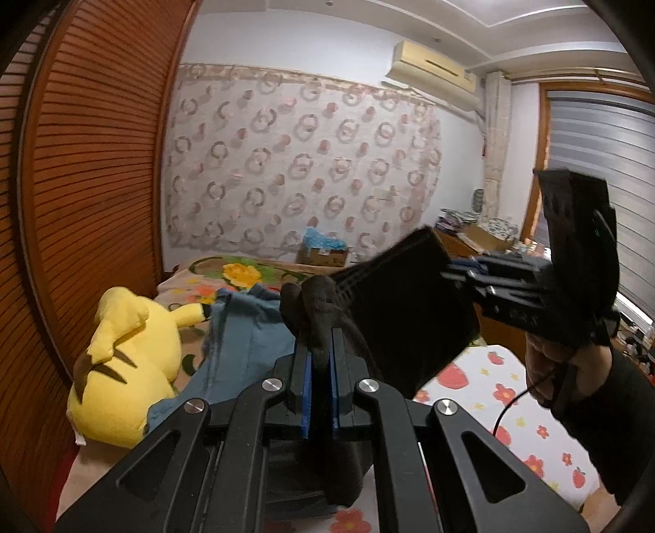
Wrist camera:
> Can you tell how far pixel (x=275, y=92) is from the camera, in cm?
approx. 155.7 centimeters
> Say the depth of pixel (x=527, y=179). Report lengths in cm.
approx. 149.6 centimeters
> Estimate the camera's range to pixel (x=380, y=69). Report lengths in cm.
approx. 156.4 centimeters
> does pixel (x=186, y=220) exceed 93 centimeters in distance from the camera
yes
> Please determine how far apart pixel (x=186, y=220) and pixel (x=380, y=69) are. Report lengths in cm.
approx. 208.3 centimeters
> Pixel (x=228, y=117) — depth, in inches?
approx. 62.1 inches
